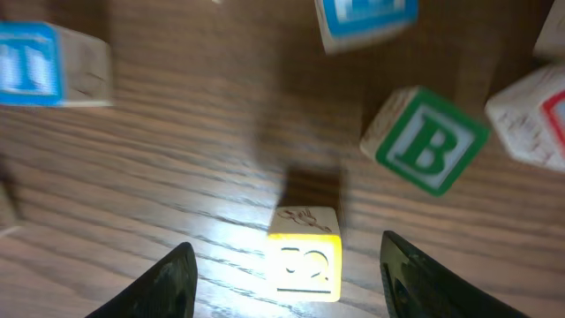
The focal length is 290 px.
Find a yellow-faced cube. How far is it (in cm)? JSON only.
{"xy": [305, 238], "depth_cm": 11.3}
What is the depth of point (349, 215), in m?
0.141
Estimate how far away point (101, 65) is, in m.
0.132
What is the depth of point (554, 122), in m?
0.097
